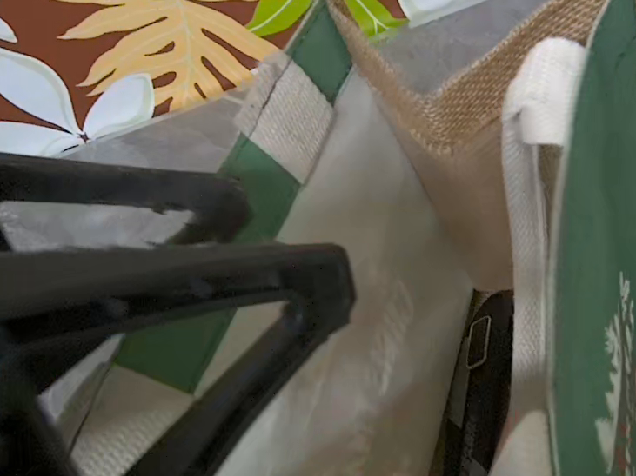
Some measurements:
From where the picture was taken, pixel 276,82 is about 238 millimeters away.
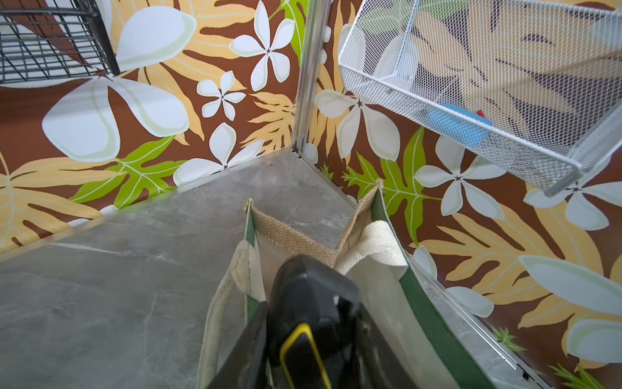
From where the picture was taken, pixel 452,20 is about 297 millimeters away.
